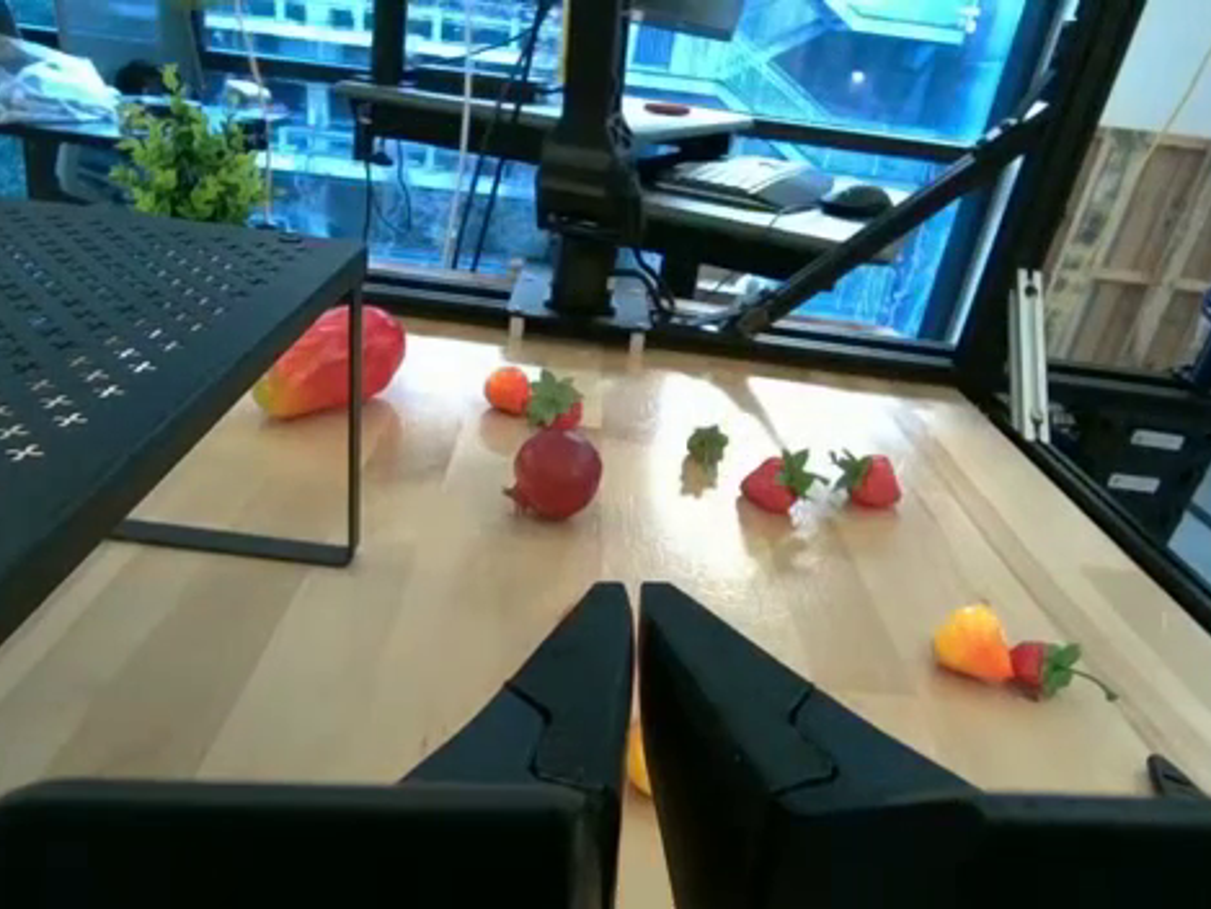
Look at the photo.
Tell me how wide the red fruit at 556,463 is. In cm, please. -> 4.6
From this vantage point, how far off is the red fruit at 556,463 in cm? -> 45.0
Taking depth into account, what's the distance between the red strawberry at 1044,662 and the red fruit at 556,463 in cm? -> 24.8
